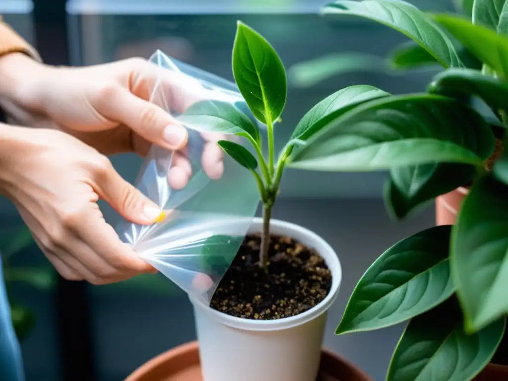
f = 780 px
Looking through the camera, the green leaf at <397, 135> is about 43.9 cm away.
The overall length of the green leaf at <397, 135> works out to 11.3 cm.
